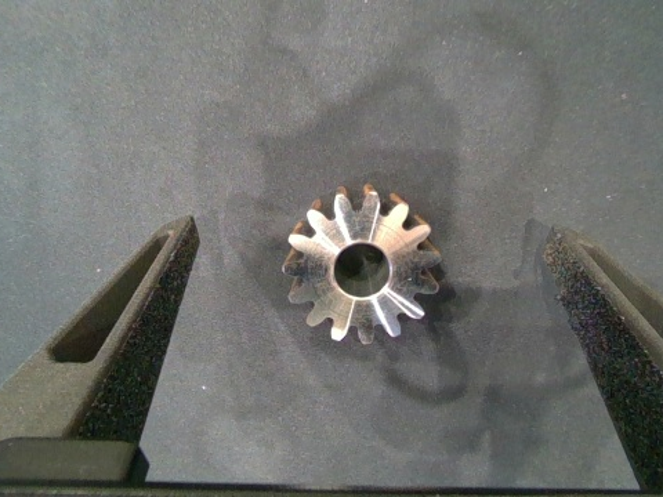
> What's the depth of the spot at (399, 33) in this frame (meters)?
Somewhere near 0.129 m.
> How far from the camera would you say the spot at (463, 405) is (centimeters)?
Close to 15.6 cm.
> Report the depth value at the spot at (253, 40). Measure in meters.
0.131 m or so.
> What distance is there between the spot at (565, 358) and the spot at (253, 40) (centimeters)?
roughly 14.3 cm
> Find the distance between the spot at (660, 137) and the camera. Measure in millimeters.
Its depth is about 134 mm.
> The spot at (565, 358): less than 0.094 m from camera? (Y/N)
N
